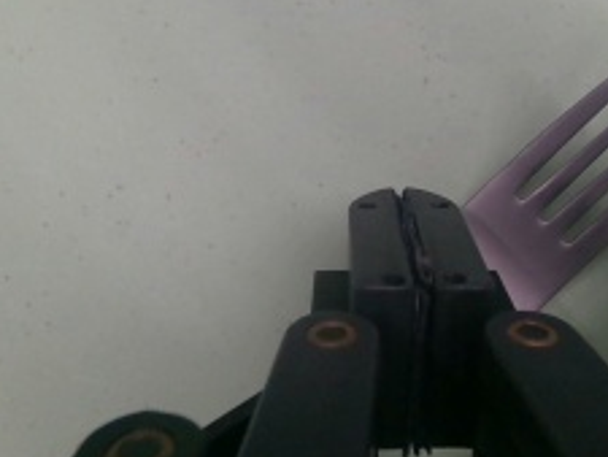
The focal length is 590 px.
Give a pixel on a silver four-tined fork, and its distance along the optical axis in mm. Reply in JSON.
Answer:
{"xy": [536, 236], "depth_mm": 113}

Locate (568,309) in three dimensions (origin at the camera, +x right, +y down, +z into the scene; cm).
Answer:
(5.2, 1.6, 11.2)

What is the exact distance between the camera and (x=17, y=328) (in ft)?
0.38

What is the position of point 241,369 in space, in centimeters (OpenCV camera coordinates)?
(-1.1, 2.6, 11.4)

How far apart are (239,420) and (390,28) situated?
0.09m

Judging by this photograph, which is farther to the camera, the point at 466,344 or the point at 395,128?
the point at 395,128

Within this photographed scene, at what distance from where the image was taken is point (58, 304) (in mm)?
116

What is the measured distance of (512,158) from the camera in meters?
0.12

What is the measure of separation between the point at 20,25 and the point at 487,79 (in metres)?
0.10

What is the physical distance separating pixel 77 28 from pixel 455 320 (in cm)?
9.6

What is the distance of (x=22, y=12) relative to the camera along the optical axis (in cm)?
12.3

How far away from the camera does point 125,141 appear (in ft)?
0.39

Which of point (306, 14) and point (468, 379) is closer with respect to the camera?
point (468, 379)

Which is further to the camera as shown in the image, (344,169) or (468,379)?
(344,169)

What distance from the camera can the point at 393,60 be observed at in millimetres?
118

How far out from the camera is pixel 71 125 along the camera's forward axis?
0.12 m

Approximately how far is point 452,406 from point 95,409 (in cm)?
6.9

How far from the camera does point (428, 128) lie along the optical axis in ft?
0.38
